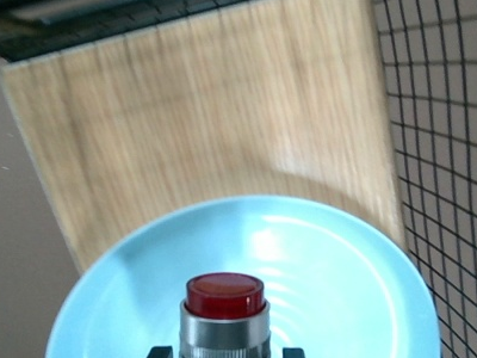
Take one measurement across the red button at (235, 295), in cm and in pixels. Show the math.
Physical size ≈ 2.2 cm
Opposite edges: (187, 295), (262, 295)
Apparent size = 262 - 187 = 75 px
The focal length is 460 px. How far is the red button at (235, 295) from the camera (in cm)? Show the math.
Depth = focal length × physical size / apparent size = 460 × 2.2 / 75 = 13.5 cm
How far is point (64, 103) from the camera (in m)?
0.18
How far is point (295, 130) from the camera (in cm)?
20.3
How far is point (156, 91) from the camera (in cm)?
18.8
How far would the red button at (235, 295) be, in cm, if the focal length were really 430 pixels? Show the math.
Depth = focal length × physical size / apparent size = 430 × 2.2 / 75 = 12.6 cm
